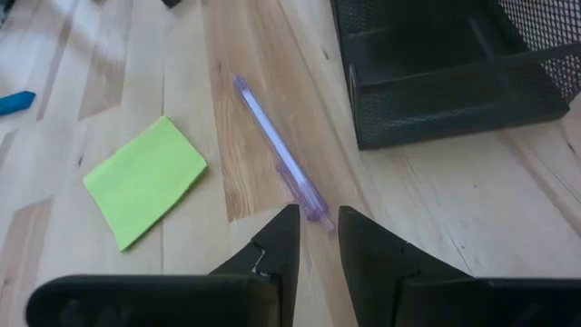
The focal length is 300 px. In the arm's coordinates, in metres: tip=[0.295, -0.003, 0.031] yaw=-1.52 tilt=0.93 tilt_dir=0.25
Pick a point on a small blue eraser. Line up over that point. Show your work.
Small blue eraser: at (14, 103)
Going straight down, the gripper lands at: (337, 250)
Error right in the image ≈ -0.320 m
Error up in the image ≈ 0.170 m
Image right, in the arm's axes = (cos(yaw), sin(yaw)) = (cos(-1.52), sin(-1.52)) = (0.051, -0.999)
Image up, in the arm's axes = (-sin(yaw), cos(yaw)) = (0.999, 0.051)
Move = error right × image right + error up × image up = -0.320 × (0.051, -0.999) + 0.170 × (0.999, 0.051) = (0.154, 0.328) m
Target = tip + move = (0.295, -0.003) + (0.154, 0.328) = (0.449, 0.325) m
Distance to move = √(0.154² + 0.328²) = 0.362 m
Already lined up (within 0.02 m)? 0.362 ≥ 0.02, so no
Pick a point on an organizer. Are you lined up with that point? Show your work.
Organizer: at (432, 94)
Going straight down, the gripper lands at: (337, 250)
Error right in the image ≈ 0.059 m
Error up in the image ≈ 0.073 m
Image right, in the arm's axes = (cos(yaw), sin(yaw)) = (cos(-1.52), sin(-1.52)) = (0.051, -0.999)
Image up, in the arm's axes = (-sin(yaw), cos(yaw)) = (0.999, 0.051)
Move = error right × image right + error up × image up = 0.059 × (0.051, -0.999) + 0.073 × (0.999, 0.051) = (0.076, -0.055) m
Target = tip + move = (0.295, -0.003) + (0.076, -0.055) = (0.371, -0.058) m
Distance to move = √(0.076² + (-0.055)²) = 0.094 m
Lined up (within 0.02 m)? 0.094 ≥ 0.02, so no
